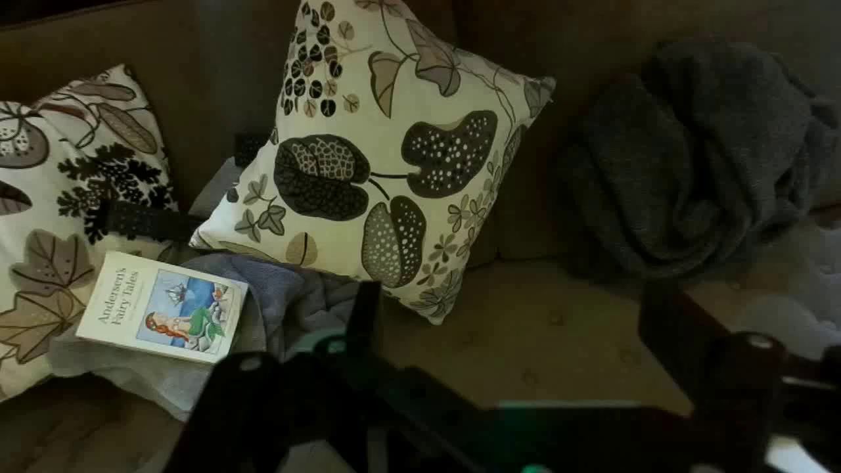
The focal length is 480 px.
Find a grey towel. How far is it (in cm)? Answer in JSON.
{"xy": [696, 155], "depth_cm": 72.5}
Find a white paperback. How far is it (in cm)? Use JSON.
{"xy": [165, 307], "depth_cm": 70.3}
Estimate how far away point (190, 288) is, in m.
0.714
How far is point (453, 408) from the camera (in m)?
0.087
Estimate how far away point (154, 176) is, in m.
0.757
